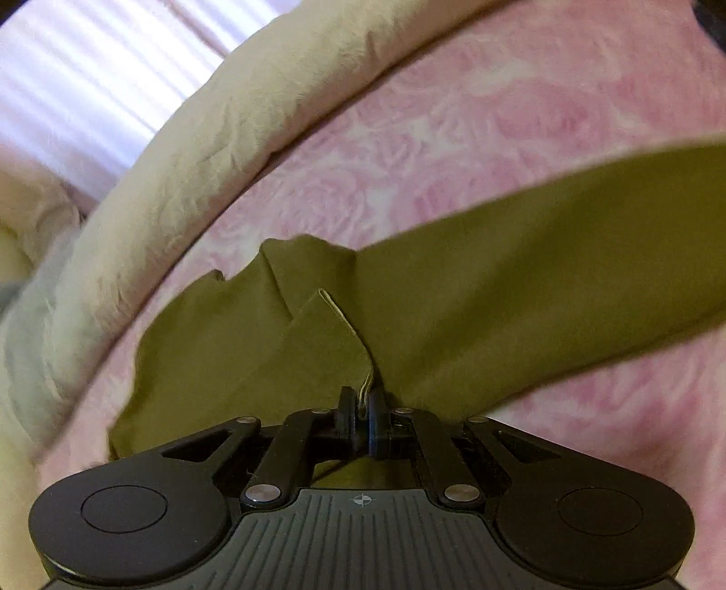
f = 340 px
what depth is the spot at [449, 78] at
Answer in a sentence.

From the viewpoint of this photo, the spot at [449, 78] is 27 centimeters away.

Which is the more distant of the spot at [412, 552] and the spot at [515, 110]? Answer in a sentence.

Looking at the spot at [412, 552] and the spot at [515, 110], the one further back is the spot at [515, 110].

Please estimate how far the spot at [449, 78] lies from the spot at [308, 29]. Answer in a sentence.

The spot at [308, 29] lies at a distance from the spot at [449, 78] of about 20 centimeters.

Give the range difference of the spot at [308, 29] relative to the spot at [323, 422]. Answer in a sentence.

Subtracting the depth of the spot at [323, 422] from that of the spot at [308, 29] gives 22 centimeters.

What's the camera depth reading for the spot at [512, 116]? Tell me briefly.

The scene depth at the spot at [512, 116] is 21 centimeters.

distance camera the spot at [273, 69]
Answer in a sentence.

From the viewpoint of this photo, the spot at [273, 69] is 32 centimeters away.

